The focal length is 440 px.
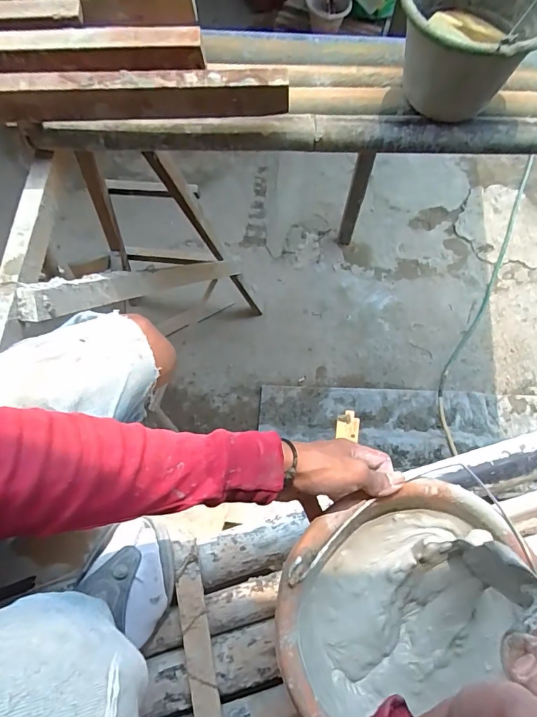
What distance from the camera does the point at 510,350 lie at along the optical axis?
87.31 inches

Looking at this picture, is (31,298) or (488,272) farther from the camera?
(488,272)

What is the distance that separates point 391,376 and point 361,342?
8.92 inches

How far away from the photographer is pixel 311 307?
2312mm

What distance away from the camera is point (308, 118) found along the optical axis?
811mm

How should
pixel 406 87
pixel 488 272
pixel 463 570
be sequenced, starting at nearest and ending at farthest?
pixel 463 570 → pixel 406 87 → pixel 488 272

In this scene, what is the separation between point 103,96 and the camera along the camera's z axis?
28.82 inches

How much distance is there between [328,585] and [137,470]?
25.3cm

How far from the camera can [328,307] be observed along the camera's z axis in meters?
2.299

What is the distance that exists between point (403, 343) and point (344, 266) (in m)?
0.521

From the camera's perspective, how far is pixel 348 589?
43.5 cm

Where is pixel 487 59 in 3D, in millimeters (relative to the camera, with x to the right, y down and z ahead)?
(335, -451, 675)

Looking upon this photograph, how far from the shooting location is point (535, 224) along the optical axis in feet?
7.963

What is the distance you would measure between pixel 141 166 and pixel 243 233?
2.255 feet

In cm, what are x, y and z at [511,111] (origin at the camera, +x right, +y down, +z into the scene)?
(46.6, -46.7, 83.7)

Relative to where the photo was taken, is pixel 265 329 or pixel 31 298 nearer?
pixel 31 298

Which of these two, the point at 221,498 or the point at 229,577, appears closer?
the point at 221,498

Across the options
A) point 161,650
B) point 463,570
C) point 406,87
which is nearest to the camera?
point 463,570

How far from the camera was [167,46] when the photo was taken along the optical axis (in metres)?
0.740

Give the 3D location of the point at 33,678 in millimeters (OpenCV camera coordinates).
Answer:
(-82, 113, 156)

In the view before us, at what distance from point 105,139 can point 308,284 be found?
1.604m

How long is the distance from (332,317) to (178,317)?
77.6cm

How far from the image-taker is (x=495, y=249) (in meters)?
2.392
